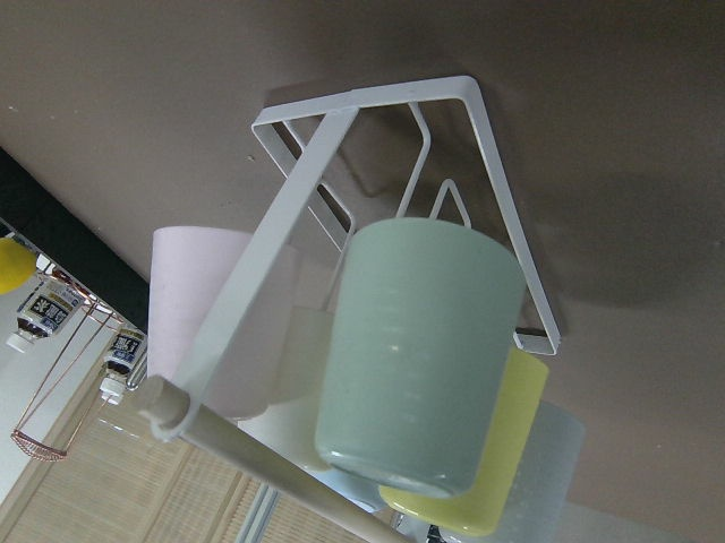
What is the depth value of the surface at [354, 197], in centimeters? 33.8 cm
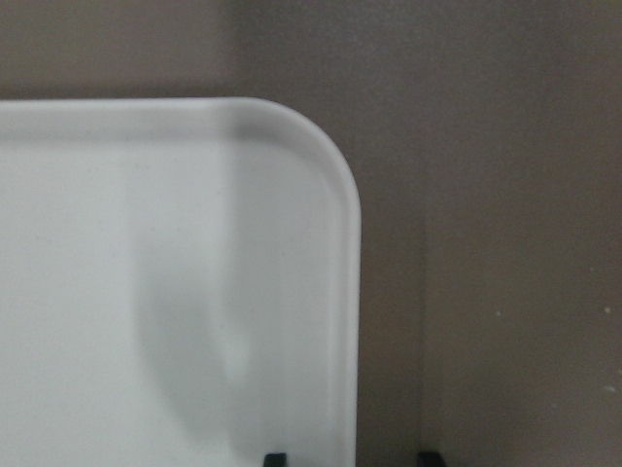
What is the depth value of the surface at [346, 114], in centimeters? 13.9 cm
